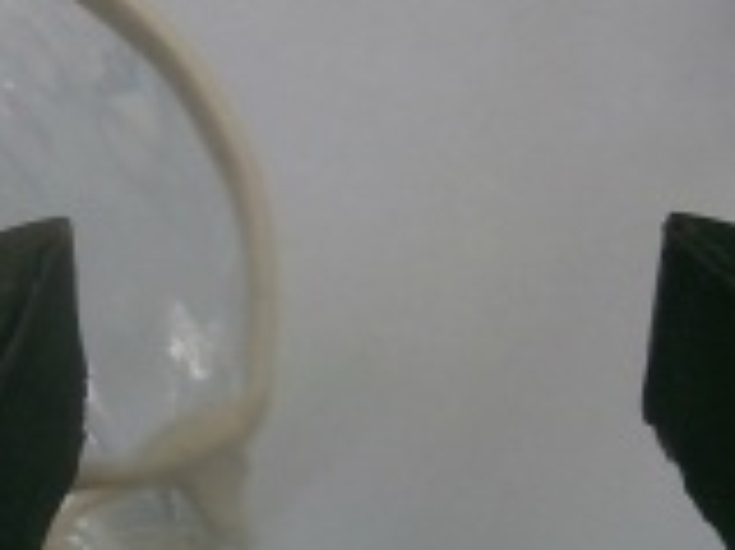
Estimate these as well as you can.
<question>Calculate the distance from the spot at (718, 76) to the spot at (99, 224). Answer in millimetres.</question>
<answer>~302 millimetres</answer>
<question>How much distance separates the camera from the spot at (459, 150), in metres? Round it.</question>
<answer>~0.42 metres</answer>
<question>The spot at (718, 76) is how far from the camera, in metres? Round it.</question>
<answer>~0.49 metres</answer>
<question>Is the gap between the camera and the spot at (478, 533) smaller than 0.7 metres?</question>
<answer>Yes</answer>
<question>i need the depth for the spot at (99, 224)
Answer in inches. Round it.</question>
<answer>~14 inches</answer>
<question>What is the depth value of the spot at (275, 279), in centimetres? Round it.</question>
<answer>~36 centimetres</answer>
